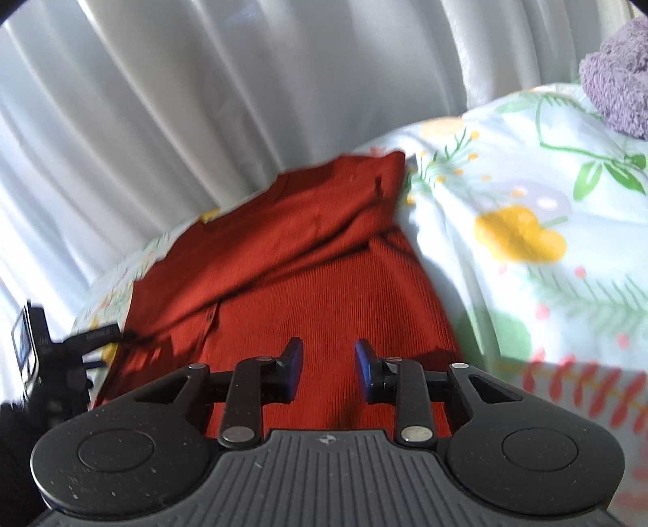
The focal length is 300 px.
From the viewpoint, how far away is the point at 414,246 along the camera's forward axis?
0.804 ft

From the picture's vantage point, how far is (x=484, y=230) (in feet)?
0.693

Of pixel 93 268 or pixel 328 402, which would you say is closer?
pixel 328 402

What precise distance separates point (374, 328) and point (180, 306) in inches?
9.99

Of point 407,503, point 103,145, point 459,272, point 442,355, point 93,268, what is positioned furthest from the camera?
point 93,268

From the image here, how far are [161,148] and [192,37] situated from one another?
222mm

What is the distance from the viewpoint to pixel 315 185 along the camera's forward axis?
0.390 m

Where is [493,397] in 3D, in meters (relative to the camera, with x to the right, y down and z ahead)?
(0.047, 0.034, 0.072)

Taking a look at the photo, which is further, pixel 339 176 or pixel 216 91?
pixel 216 91

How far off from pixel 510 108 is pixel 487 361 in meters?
0.314

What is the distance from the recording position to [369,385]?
0.091 metres

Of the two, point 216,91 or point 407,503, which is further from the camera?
point 216,91

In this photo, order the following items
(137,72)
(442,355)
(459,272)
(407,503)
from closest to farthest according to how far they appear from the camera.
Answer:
(407,503)
(442,355)
(459,272)
(137,72)

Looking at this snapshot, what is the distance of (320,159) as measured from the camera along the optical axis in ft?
1.683

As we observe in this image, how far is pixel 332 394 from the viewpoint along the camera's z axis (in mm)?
175

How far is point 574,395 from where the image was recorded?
0.113 metres

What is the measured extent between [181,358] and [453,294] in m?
0.262

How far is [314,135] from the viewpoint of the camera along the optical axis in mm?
481

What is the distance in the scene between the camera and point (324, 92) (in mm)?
422

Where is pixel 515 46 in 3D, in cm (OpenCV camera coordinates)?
(28.9, -35.3, 29.6)

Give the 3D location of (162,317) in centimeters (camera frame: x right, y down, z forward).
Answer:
(-21.0, 5.1, 35.1)

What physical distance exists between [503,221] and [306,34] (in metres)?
0.382
